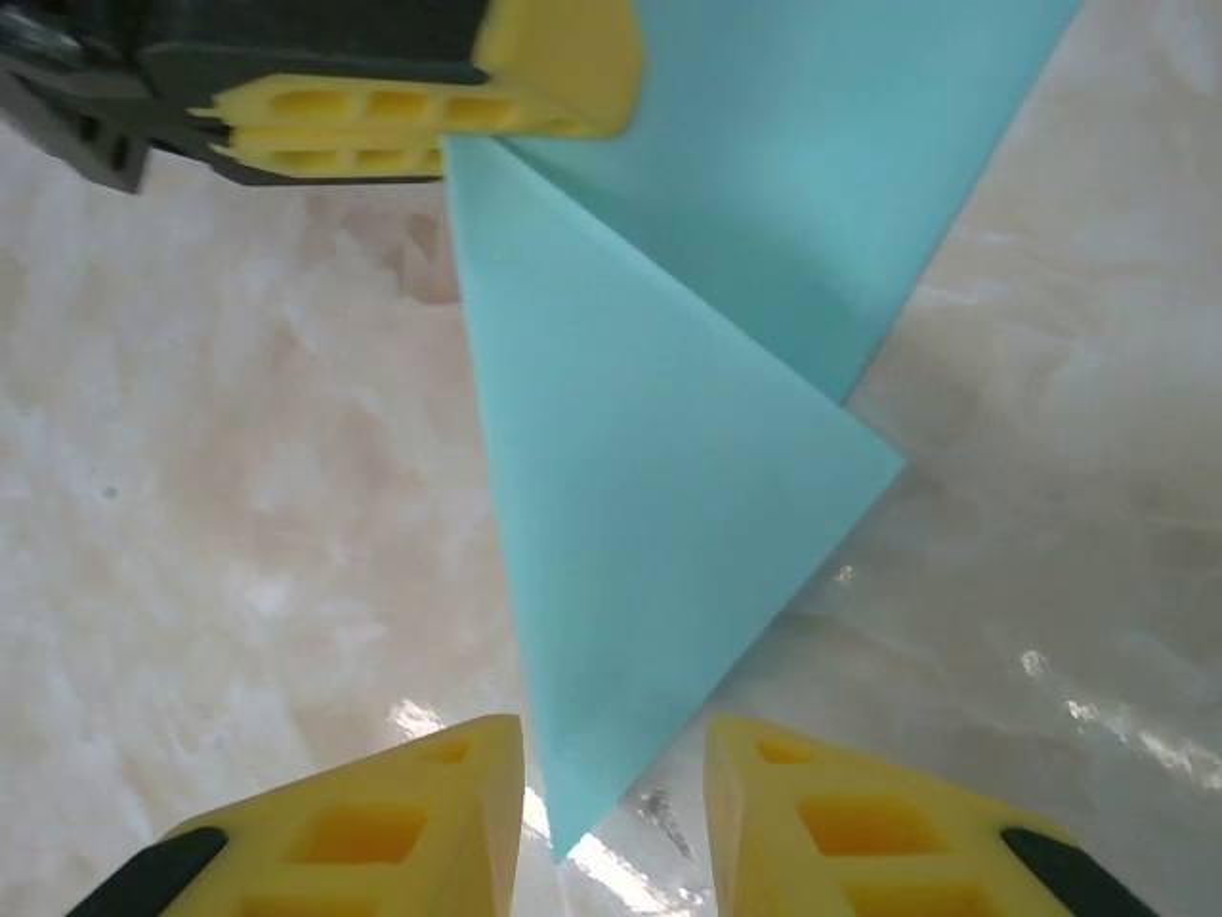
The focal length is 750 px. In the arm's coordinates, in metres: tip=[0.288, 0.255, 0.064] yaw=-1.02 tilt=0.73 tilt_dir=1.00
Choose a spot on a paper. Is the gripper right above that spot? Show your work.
Paper: pixel (749, 316)
Spot straight below the gripper: (713, 704)
Offset right in the image ≈ 0.011 m
Offset up in the image ≈ 0.073 m
Image right, in the arm's axes = (cos(yaw), sin(yaw)) = (cos(-1.02), sin(-1.02)) = (0.523, -0.852)
Image up, in the arm's axes = (-sin(yaw), cos(yaw)) = (0.852, 0.523)
Move = offset right * image right + offset up * image up = 0.011 * (0.523, -0.852) + 0.073 * (0.852, 0.523) = (0.068, 0.029) m
Target = tip + move = (0.288, 0.255) + (0.068, 0.029) = (0.356, 0.284) m
Length of the move = sqrt(0.068^2 + 0.029^2) = 0.074 m
Lined up (within 0.02 m)? 0.074 >= 0.02, so no
